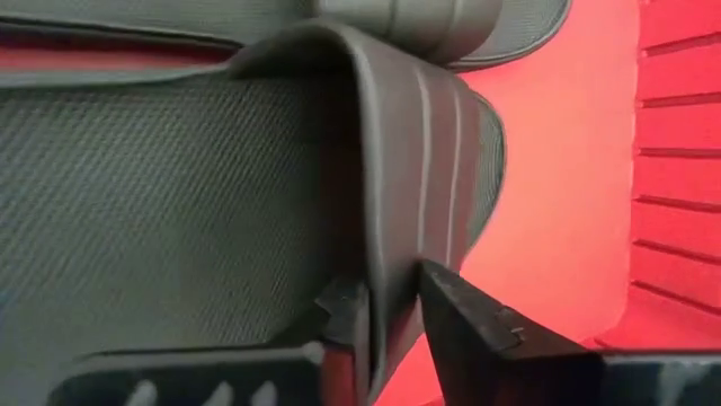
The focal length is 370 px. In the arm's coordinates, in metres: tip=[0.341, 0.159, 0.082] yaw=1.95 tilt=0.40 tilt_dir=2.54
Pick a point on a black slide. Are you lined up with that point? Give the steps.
Black slide: at (466, 34)
Going straight down, the gripper lands at: (397, 270)
Gap right in the image ≈ 0.042 m
Gap up in the image ≈ 0.082 m
Image right, in the arm's axes = (cos(yaw), sin(yaw)) = (cos(1.95), sin(1.95)) = (-0.370, 0.929)
Image up, in the arm's axes = (-sin(yaw), cos(yaw)) = (-0.929, -0.370)
Move = gap right · image right + gap up · image up = 0.042 · (-0.370, 0.929) + 0.082 · (-0.929, -0.370) = (-0.092, 0.009) m
Goal = tip + move = (0.341, 0.159) + (-0.092, 0.009) = (0.249, 0.168) m
Length of the move = √((-0.092)² + 0.009²) = 0.092 m
Lined up (within 0.02 m)? 0.092 ≥ 0.02, so no
